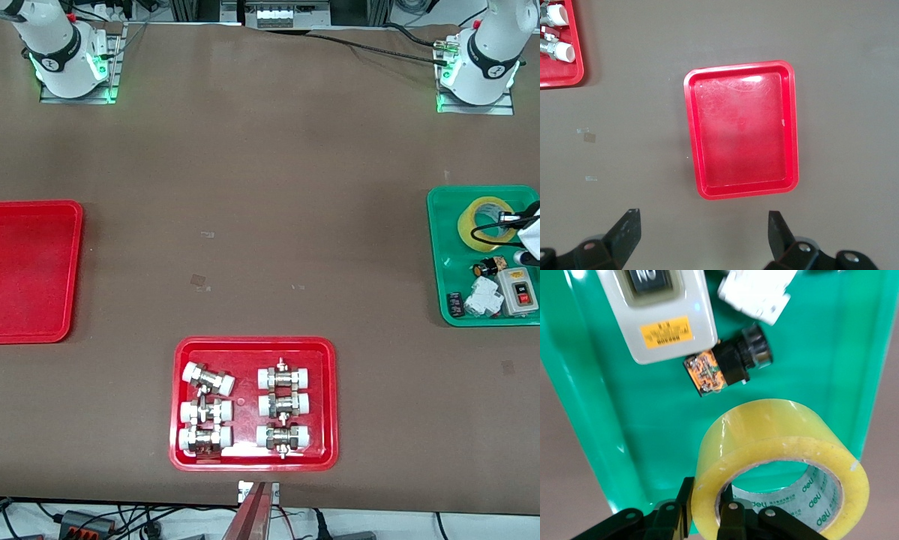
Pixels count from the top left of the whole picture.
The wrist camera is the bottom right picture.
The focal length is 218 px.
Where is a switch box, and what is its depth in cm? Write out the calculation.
Location: (654, 311)
Endpoints: (615, 318), (709, 298)
Size in the image = √((709 − 615)² + (318 − 298)²) = 96 px
True size ≈ 5.7 cm
Distance = focal length × true size ÷ size in the image = 218 × 5.7 ÷ 96 = 12.9 cm
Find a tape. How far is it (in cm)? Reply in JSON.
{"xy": [782, 467], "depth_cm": 25.6}
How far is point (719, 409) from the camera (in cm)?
21.5
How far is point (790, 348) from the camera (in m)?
0.19
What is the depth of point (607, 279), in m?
0.12
